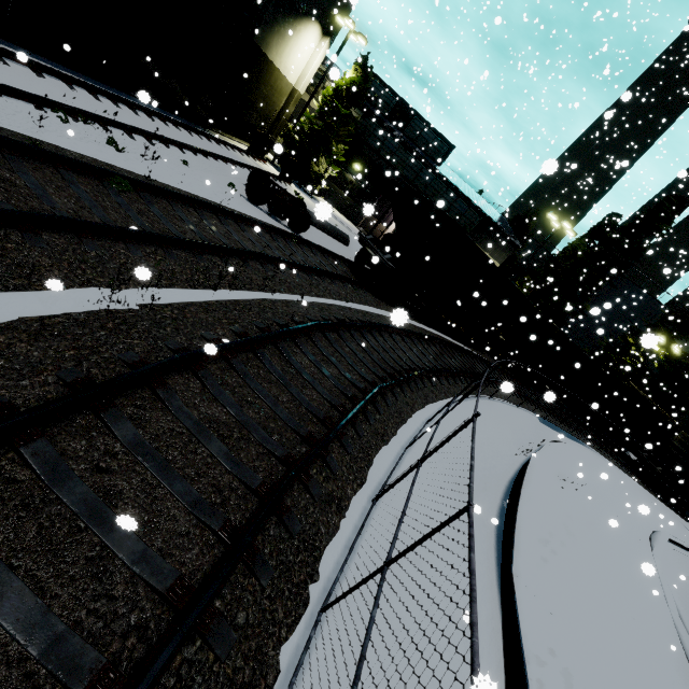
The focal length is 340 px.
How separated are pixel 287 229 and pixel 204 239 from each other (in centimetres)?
692

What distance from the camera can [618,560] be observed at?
10109 mm

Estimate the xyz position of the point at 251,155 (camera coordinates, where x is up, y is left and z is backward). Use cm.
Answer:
(1177, 580, -2145)

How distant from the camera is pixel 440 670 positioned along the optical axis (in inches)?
155

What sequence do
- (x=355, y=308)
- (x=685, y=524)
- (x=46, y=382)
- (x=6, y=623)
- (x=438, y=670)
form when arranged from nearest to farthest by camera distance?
(x=6, y=623), (x=46, y=382), (x=438, y=670), (x=355, y=308), (x=685, y=524)

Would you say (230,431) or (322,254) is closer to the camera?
(230,431)

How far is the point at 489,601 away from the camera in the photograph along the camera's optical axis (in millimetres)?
5484

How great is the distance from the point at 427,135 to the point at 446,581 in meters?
34.4

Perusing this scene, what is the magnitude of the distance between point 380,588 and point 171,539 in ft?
6.14

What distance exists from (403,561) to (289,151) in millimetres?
28148

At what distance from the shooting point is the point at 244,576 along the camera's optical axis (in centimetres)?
323

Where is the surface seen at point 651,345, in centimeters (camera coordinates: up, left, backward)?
(-1, -313, -350)

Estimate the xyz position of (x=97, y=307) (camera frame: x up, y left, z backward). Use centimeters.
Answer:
(50, 333, -464)

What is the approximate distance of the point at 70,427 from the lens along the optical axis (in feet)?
10.5

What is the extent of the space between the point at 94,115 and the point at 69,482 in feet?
33.6

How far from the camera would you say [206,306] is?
6.29m

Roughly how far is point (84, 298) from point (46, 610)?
3.65 metres

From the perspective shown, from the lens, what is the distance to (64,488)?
9.26 ft

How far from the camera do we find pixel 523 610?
545 centimetres

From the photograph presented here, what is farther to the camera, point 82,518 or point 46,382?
point 46,382

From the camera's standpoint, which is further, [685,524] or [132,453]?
[685,524]

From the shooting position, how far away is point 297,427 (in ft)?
17.1

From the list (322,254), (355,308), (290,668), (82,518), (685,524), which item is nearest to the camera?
(82,518)
